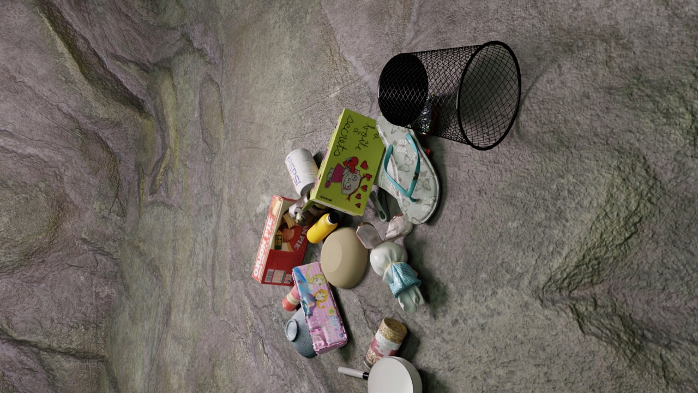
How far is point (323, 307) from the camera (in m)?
1.196
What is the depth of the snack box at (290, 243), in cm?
136.1
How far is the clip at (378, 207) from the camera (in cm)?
114.7
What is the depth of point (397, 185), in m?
1.099
